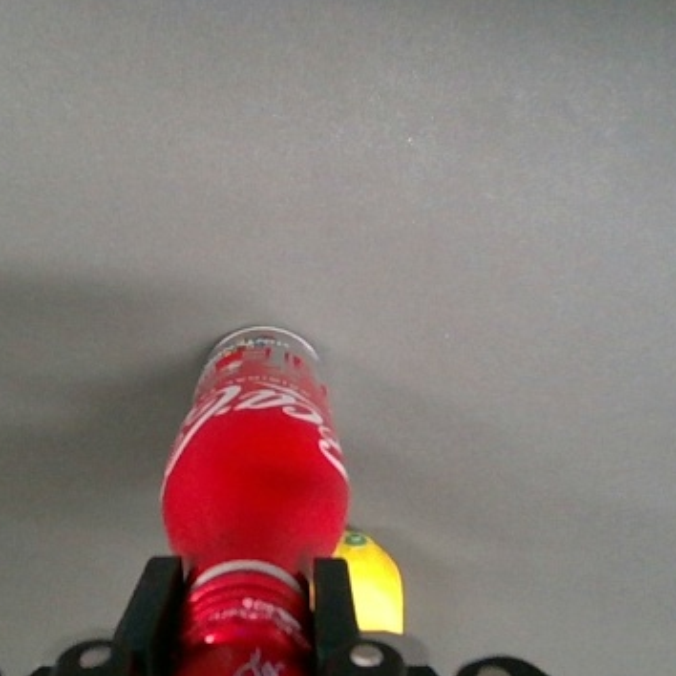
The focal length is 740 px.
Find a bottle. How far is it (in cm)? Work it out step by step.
Location: (256, 474)
Edges: (169, 539), (338, 539)
Apparent span = 338 - 169 = 169 px
Real span ~ 4.1 cm
Depth = focal length * real span / apparent span = 740 * 4.1 / 169 = 18.0 cm
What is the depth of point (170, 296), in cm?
28.8
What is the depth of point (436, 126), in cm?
27.9
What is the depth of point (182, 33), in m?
0.266
